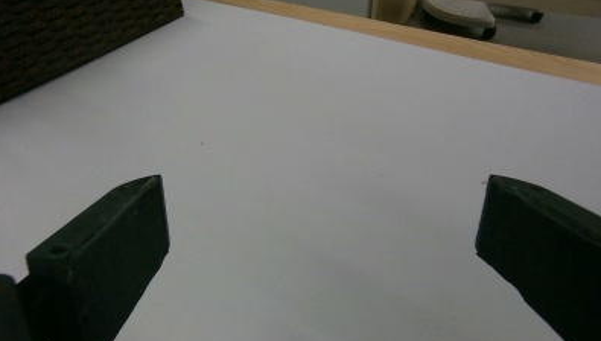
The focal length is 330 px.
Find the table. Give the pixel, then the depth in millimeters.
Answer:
[312,136], 299 millimeters

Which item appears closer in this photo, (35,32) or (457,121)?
(457,121)

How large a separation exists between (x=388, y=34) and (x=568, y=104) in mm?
234

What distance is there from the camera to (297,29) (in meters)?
0.455

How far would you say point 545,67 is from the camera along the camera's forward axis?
1.248ft

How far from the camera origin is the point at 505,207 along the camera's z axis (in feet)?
0.278

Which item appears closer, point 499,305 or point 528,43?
point 499,305

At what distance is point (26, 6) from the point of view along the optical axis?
345 mm

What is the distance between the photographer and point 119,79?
0.387 metres

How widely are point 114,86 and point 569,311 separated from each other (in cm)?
43.1

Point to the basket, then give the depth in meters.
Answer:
(63,29), 0.379 meters

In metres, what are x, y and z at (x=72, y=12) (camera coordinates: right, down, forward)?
(-0.272, -0.188, 0.381)

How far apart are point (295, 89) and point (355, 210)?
0.549 ft

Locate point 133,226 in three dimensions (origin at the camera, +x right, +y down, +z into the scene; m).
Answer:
(-0.039, 0.013, 0.075)

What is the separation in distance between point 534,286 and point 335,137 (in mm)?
225

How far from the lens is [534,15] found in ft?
5.479

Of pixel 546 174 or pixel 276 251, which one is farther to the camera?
pixel 546 174

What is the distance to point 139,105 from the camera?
34.6 cm

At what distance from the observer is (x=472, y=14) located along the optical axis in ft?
5.126
